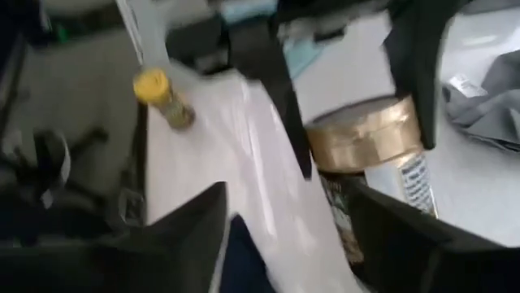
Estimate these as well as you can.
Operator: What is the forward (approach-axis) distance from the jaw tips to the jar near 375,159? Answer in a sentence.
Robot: To be level with the jar near 375,159, the gripper must still advance 1.9 centimeters.
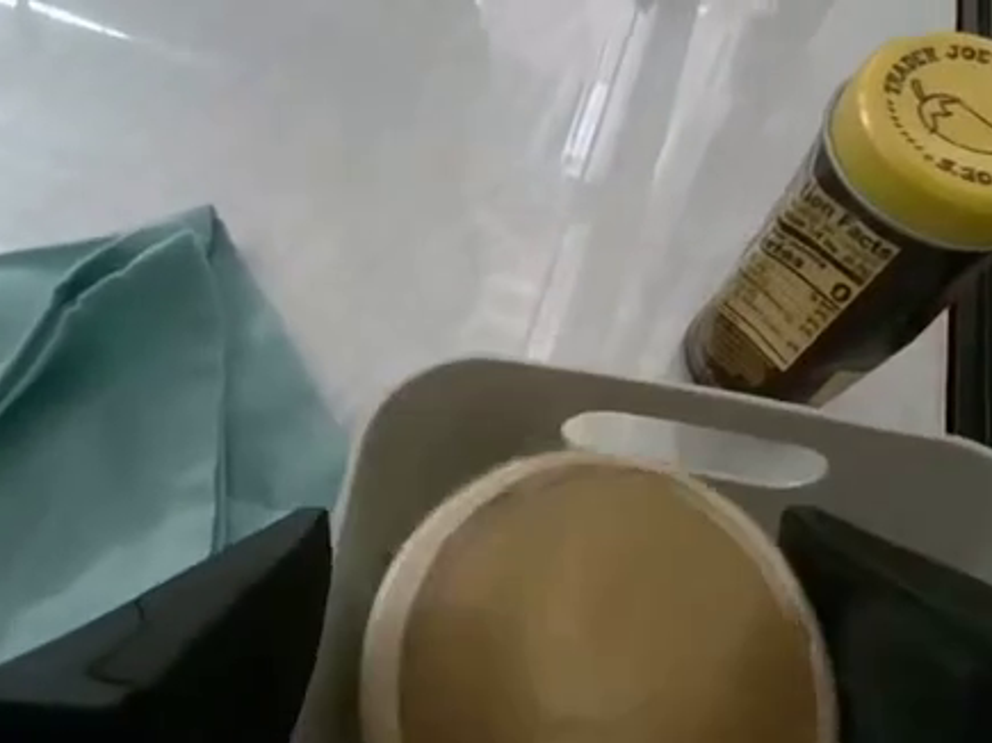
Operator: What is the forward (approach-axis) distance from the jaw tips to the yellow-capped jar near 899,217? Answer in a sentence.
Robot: To be level with the yellow-capped jar near 899,217, the gripper must still advance 5.8 centimeters.
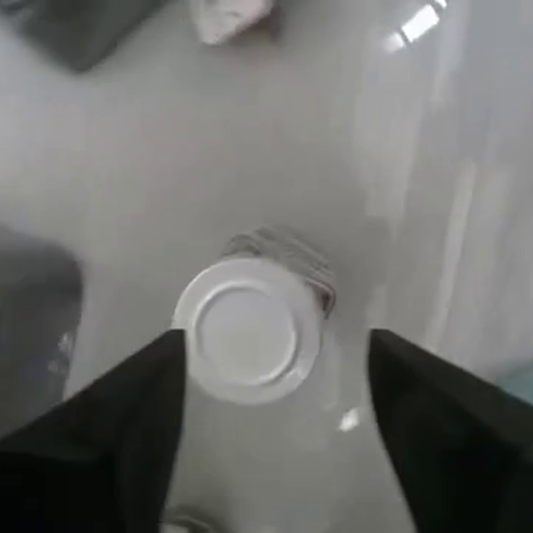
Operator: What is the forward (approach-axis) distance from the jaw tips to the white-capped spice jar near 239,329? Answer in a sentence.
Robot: To be level with the white-capped spice jar near 239,329, the gripper must still advance 2.7 centimeters.
